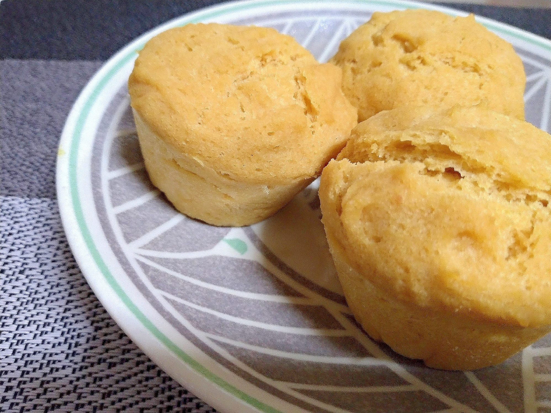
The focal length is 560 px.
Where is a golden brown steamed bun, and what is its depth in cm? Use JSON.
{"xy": [236, 119], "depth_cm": 16.0}
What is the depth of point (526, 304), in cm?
12.9
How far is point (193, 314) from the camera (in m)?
0.155
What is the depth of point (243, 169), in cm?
16.1
